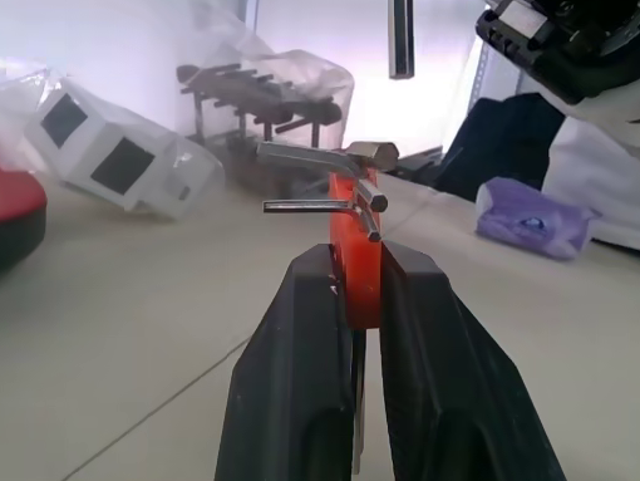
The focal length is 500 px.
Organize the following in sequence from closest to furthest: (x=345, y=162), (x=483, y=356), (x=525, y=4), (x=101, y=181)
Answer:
1. (x=483, y=356)
2. (x=345, y=162)
3. (x=525, y=4)
4. (x=101, y=181)

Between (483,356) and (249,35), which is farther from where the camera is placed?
(249,35)

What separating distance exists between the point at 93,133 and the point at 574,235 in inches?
20.63

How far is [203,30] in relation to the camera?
0.640 m

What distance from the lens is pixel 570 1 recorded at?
13.8cm

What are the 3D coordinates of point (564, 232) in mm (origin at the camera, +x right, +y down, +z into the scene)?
(286, -9, 590)

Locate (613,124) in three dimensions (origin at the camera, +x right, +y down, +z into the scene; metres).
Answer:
(0.107, -0.042, 0.181)

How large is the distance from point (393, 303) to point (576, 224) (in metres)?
0.585

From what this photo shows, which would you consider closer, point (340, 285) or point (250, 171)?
point (340, 285)

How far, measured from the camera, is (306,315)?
7.0cm

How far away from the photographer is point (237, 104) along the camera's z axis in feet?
1.860

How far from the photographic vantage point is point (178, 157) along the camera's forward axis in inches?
19.08

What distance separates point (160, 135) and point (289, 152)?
0.398 metres

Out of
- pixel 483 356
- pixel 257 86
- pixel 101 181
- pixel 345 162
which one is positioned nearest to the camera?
pixel 483 356

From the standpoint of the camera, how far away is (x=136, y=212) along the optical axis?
1.665ft

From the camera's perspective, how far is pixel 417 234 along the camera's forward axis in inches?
23.50

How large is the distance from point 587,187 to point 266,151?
26.24 inches

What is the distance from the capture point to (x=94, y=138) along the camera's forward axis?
41.0cm

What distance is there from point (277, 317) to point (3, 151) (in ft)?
1.320

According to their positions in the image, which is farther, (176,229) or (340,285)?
(176,229)

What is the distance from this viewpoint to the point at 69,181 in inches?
16.19

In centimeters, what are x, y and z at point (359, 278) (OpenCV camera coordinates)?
(0.6, 0.6, 8.4)

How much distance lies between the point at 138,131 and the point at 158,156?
3.1 cm
